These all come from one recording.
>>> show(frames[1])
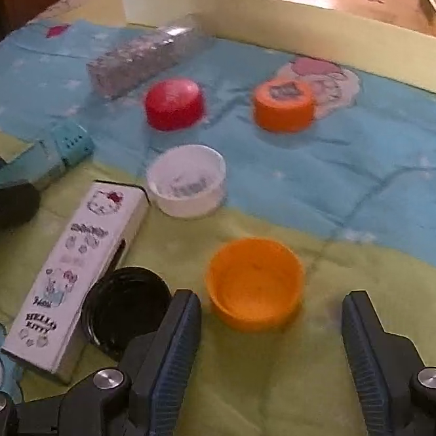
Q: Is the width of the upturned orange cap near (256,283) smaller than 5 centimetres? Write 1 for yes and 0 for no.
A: 1
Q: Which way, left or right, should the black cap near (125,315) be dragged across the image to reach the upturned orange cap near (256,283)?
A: right
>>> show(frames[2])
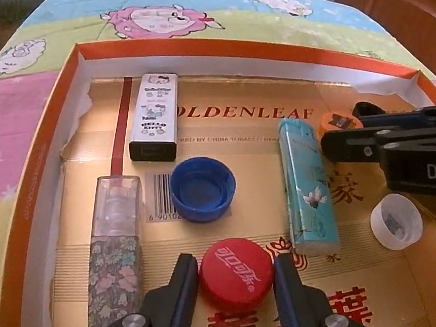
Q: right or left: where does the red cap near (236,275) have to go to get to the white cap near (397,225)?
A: right
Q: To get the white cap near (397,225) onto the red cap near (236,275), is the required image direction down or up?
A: down
